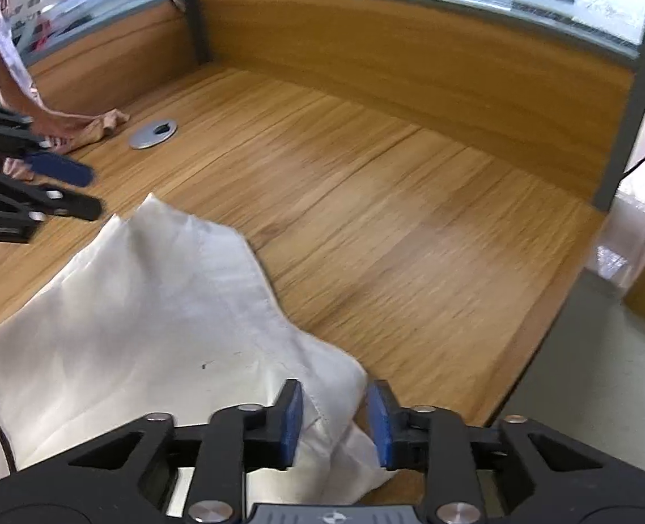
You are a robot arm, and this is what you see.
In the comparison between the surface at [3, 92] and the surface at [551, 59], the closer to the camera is the surface at [551, 59].
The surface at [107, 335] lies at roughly 10.5 inches from the camera.
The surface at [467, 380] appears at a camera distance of 8.7 inches.
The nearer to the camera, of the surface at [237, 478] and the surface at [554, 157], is the surface at [237, 478].
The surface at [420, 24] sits 13.3 inches from the camera.
